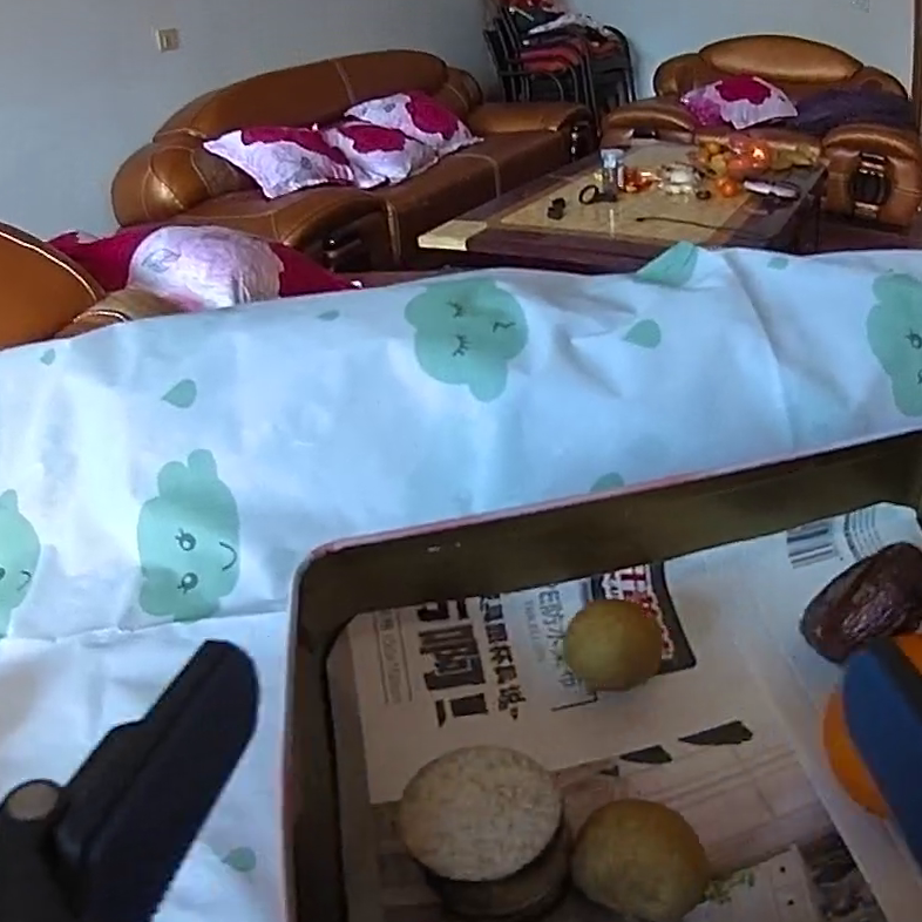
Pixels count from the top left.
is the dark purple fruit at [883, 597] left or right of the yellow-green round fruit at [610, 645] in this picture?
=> Right.
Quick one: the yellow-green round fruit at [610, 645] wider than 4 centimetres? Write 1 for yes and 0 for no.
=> 0
